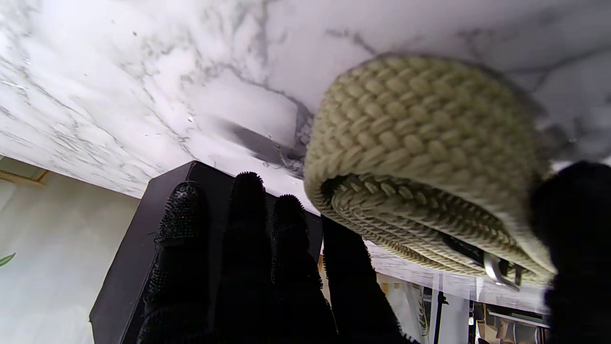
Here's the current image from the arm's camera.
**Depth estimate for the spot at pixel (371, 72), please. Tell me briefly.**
The spot at pixel (371, 72) is at a depth of 2.6 inches.

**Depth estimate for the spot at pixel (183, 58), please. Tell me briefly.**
The spot at pixel (183, 58) is at a depth of 3.5 inches.

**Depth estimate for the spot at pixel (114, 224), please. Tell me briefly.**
The spot at pixel (114, 224) is at a depth of 21.7 inches.

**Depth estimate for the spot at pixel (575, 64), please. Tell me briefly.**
The spot at pixel (575, 64) is at a depth of 2.2 inches.

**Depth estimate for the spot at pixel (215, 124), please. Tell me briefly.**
The spot at pixel (215, 124) is at a depth of 5.0 inches.

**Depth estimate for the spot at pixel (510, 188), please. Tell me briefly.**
The spot at pixel (510, 188) is at a depth of 2.2 inches.

